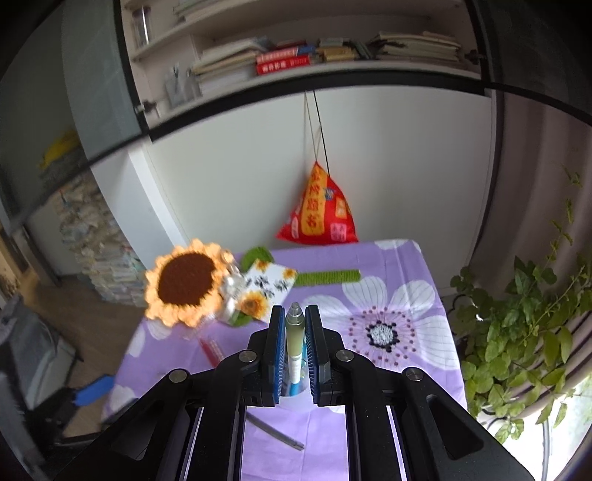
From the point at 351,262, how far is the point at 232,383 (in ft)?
1.25

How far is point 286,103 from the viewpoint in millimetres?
465

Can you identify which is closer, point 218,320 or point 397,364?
point 397,364

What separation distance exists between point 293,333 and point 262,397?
0.06 m

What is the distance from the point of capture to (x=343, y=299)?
364mm

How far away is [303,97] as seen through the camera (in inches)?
17.78

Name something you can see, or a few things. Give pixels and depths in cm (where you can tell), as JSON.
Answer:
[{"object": "pale green pen", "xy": [295, 333], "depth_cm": 12.3}, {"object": "leafy plant", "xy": [525, 333]}]

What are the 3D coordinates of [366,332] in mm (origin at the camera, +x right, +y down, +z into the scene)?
(106, 117, 309)

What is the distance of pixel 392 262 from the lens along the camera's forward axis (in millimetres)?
401

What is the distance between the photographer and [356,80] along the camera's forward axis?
41.7 centimetres

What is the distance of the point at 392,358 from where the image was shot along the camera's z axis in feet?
0.88

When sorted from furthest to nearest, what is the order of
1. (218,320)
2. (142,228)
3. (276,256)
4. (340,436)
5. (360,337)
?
(142,228)
(276,256)
(218,320)
(360,337)
(340,436)

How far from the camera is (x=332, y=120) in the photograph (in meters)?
0.48

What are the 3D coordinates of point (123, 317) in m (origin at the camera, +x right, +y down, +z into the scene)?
(-1.140, 0.429, 1.166)

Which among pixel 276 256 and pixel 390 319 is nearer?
pixel 390 319

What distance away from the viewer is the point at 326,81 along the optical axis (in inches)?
16.92

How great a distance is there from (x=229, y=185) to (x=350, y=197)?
347 millimetres

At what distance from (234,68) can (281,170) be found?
326 millimetres
